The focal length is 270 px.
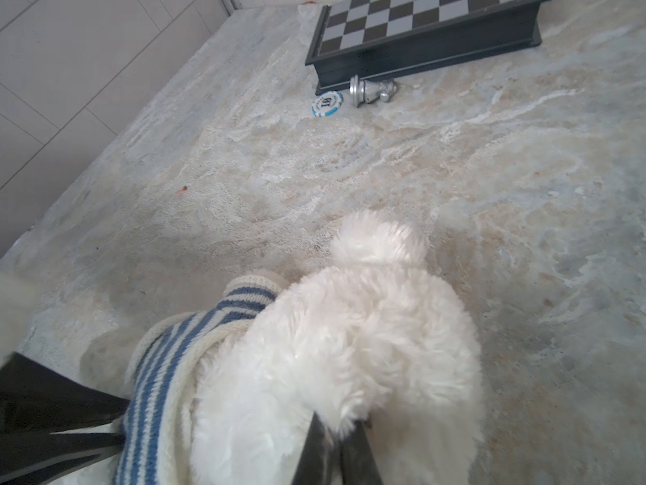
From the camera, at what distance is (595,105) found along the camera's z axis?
0.231m

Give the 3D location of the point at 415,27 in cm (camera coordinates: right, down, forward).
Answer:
(10.0, -21.5, 30.6)

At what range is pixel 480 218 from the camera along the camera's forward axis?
0.714 ft

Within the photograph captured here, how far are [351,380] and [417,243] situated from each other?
0.248 feet

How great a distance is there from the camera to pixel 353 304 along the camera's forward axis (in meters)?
0.097

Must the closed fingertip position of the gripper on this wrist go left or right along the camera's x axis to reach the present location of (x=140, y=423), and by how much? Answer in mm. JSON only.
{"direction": "left", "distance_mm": 93}

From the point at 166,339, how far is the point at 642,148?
352mm

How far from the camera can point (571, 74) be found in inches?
9.99

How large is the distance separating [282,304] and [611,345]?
0.640 ft

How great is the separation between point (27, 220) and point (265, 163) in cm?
52.4

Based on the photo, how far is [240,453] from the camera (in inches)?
3.75

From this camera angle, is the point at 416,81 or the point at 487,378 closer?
the point at 487,378

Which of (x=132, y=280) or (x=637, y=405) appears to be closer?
(x=637, y=405)

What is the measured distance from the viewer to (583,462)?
134 mm

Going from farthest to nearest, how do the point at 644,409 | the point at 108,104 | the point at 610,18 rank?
the point at 108,104 → the point at 610,18 → the point at 644,409

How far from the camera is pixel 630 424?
0.442ft

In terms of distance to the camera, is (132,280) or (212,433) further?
(132,280)

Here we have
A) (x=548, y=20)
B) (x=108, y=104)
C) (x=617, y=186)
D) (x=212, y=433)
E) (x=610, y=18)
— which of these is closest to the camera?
(x=212, y=433)

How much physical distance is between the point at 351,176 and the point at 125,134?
48.6 cm

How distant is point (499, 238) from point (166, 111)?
56.9cm

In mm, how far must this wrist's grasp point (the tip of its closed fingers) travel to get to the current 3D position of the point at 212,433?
52

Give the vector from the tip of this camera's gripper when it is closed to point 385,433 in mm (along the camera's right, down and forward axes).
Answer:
(18, -2, -12)

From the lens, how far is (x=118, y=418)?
167mm

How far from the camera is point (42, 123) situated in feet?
1.714

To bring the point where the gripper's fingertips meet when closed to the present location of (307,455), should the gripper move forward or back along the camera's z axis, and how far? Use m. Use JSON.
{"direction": "back", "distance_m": 0.024}

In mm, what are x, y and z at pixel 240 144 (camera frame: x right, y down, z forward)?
(-114, -125, 387)

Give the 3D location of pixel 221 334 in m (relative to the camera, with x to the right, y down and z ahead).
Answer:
(-0.052, 0.044, 0.138)
